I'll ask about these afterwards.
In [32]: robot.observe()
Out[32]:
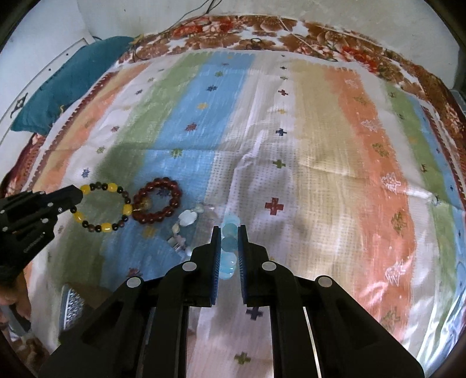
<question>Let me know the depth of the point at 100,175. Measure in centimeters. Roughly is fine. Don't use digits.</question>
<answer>Twenty-five centimetres.</answer>
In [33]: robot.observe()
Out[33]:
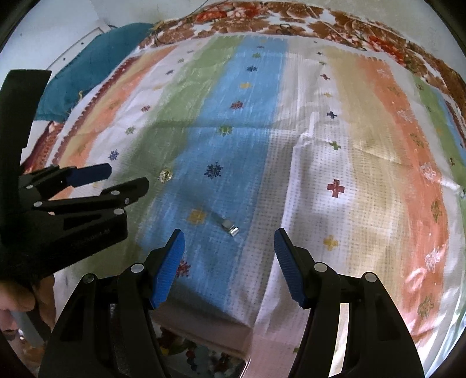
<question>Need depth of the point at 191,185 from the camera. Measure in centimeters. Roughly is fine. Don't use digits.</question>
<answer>Twenty-one centimetres.</answer>
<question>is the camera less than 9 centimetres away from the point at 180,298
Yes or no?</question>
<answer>No.</answer>
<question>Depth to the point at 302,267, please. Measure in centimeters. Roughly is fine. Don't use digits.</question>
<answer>Eight centimetres.</answer>
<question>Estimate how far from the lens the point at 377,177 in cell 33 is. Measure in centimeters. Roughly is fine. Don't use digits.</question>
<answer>Sixteen centimetres.</answer>
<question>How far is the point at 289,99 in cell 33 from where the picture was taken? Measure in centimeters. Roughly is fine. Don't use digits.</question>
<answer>Twenty-four centimetres.</answer>
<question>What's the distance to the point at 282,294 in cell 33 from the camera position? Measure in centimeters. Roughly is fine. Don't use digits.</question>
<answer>Fourteen centimetres.</answer>
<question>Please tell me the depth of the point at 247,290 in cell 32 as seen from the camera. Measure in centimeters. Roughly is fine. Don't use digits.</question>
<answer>Seven centimetres.</answer>
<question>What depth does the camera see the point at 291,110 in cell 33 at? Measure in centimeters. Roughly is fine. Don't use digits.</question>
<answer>Twenty-three centimetres.</answer>
